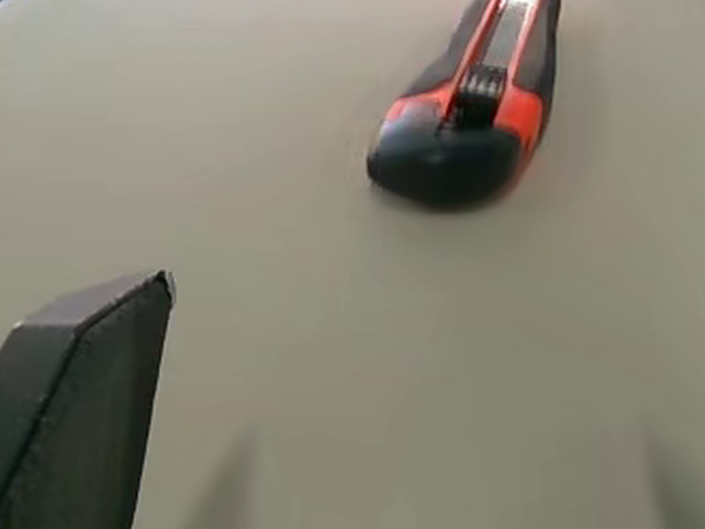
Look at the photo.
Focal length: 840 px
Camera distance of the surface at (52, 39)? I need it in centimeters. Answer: 27.6
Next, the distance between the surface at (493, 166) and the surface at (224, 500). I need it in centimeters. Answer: 10.1
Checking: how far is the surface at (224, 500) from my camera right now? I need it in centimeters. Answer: 12.8
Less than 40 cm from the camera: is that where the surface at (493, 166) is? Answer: Yes.
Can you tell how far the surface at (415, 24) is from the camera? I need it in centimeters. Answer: 27.7
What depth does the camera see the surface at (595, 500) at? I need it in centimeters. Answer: 12.7
